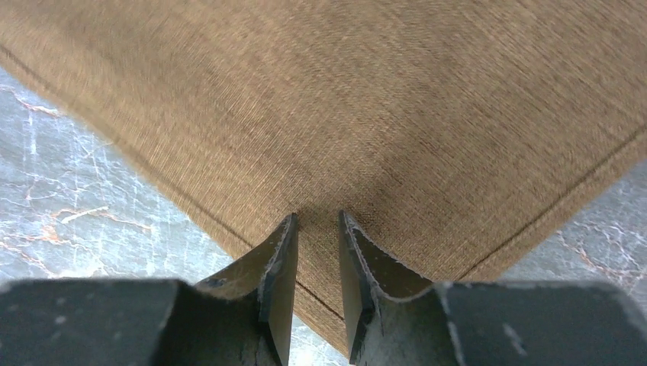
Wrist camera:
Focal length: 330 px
Tell me whether the cloth at pixel (439, 116) sits left of the fingers. Return a boolean. false
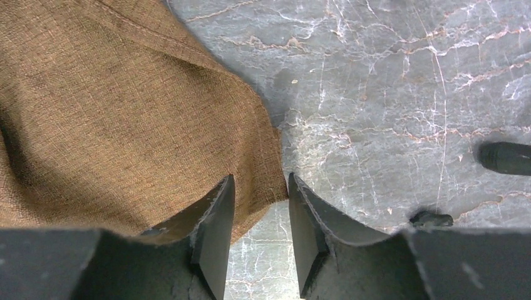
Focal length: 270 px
Tell me whether the cloth at pixel (133, 122) sits left of the fingers. Return a boolean. true
